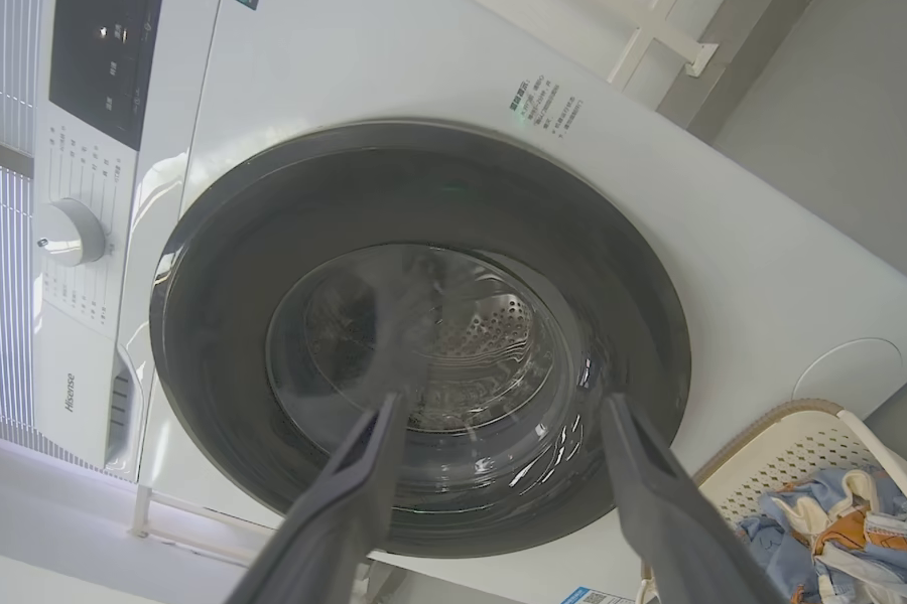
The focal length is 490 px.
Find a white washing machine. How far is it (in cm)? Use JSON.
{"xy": [354, 187], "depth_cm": 33.7}
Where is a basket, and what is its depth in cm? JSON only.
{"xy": [810, 436], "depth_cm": 46.6}
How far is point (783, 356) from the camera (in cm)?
45.0
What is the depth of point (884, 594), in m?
0.363
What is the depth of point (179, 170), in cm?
36.8
